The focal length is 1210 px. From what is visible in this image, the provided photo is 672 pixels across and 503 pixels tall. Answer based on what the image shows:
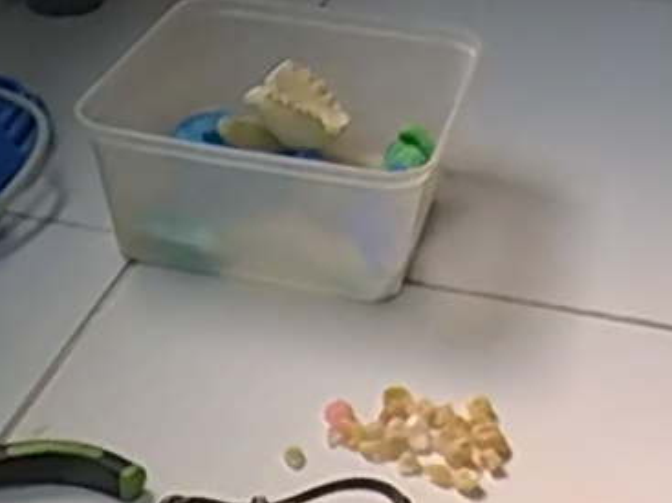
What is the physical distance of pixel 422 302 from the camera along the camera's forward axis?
1.790ft

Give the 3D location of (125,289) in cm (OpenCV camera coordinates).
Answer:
(-9.3, 1.7, 53.4)

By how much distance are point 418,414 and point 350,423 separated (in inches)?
1.04

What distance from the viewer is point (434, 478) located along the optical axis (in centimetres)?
44.8

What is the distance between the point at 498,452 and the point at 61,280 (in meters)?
0.218

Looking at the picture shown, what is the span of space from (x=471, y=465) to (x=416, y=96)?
220 mm

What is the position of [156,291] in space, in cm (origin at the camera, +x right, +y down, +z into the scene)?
(-8.0, 1.8, 53.9)

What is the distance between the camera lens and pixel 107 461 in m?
0.433

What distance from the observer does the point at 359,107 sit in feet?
2.060

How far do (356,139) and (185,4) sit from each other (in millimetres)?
110

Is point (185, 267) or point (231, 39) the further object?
point (231, 39)

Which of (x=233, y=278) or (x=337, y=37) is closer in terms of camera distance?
(x=233, y=278)

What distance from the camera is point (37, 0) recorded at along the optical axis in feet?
2.552

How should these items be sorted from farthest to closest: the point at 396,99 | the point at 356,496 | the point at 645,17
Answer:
the point at 645,17 → the point at 396,99 → the point at 356,496

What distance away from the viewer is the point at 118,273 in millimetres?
553

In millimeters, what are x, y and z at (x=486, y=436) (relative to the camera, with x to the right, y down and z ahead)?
(57, 70, 455)

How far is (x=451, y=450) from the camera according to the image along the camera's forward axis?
1.489 feet

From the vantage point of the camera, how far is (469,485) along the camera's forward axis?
0.441 metres

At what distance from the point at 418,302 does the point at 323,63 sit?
156mm

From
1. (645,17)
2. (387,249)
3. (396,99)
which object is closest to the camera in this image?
(387,249)

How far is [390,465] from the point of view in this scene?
45.1cm

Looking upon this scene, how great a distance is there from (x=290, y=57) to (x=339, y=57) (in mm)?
27

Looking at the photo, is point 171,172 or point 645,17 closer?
point 171,172
